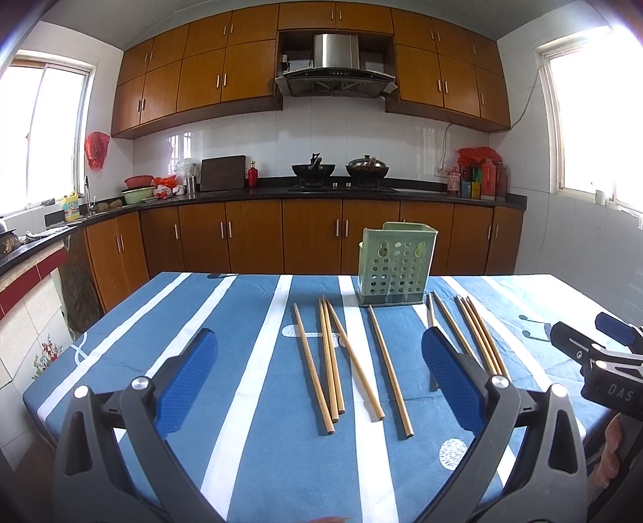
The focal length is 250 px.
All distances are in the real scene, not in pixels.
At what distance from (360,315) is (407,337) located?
0.093 metres

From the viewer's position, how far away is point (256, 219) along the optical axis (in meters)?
1.512

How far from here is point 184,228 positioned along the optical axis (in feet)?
4.984

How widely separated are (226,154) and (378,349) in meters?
2.099

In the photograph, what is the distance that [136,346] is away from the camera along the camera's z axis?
28.2cm

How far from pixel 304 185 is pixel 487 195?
4.898 ft

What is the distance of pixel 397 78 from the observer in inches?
54.46

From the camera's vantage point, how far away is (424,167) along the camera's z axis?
6.338ft

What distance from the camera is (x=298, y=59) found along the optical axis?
1.603 meters

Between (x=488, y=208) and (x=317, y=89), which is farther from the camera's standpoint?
(x=317, y=89)

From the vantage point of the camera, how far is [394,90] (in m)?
1.490

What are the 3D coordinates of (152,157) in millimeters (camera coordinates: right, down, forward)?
(-1672, -1034, 1861)

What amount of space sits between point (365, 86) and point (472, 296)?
1732mm

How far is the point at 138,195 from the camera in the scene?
1.668 meters

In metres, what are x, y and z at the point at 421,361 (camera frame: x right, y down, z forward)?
(0.132, 0.130, 0.288)

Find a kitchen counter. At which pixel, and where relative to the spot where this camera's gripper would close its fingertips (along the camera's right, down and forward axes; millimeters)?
[322, 193], offset (6, -455, 1334)

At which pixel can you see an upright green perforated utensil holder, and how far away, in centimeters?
(396, 265), 40.9 centimeters

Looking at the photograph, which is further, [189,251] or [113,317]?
[189,251]

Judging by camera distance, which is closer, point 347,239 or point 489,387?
point 489,387
